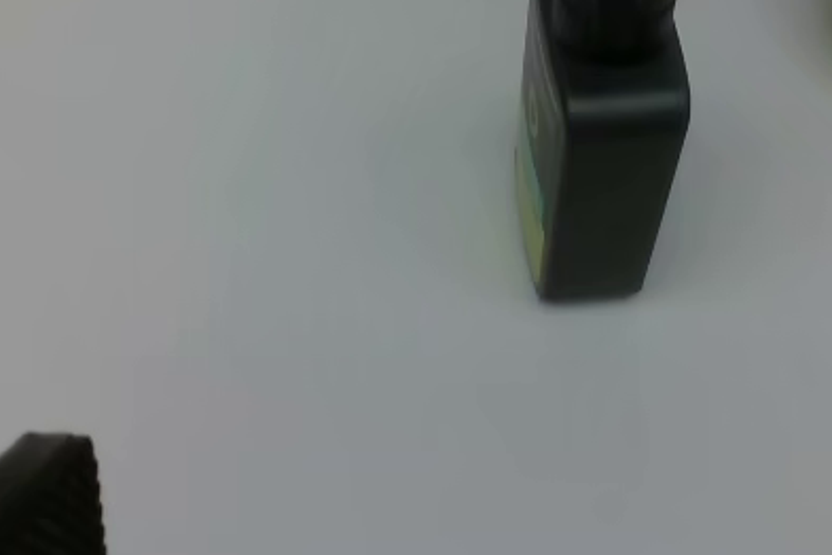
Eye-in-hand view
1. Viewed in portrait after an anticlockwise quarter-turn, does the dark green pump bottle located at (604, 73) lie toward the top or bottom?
top
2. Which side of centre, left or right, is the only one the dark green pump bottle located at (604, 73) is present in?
right
